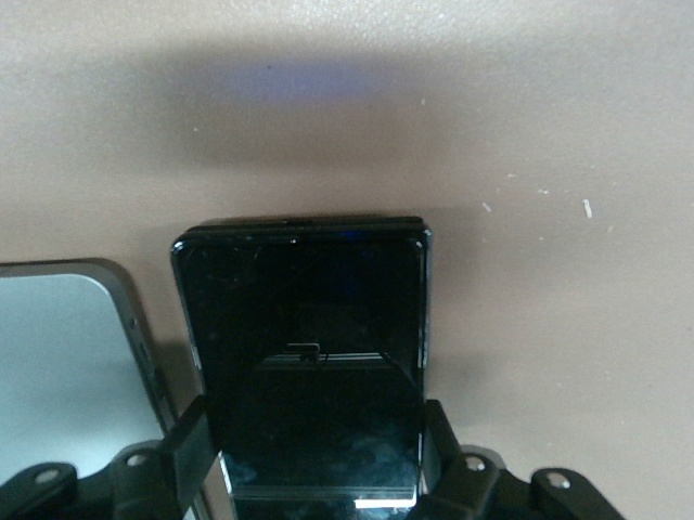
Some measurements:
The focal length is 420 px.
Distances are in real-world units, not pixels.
The vector from point column 65, row 48 to point column 582, row 391 has a length of 19.2 centimeters.
The vector from point column 233, row 159 to point column 168, row 498 has a length of 8.5 centimeters.
The vector from point column 111, row 316 to point column 66, row 446 has a length of 6.4 centimeters.
Seen from the camera, of point column 582, row 391 and point column 65, row 48 the further one is point column 582, row 391.
Of point column 207, row 237 and point column 168, row 498, the one with the larger depth is point column 207, row 237.
From the viewpoint of this photo, point column 233, row 159 is 11.7 centimeters away.
Measured from the camera, point column 111, row 316 is 12.9 centimeters away.
Point column 66, row 446 appears at a camera distance of 15.3 centimeters.
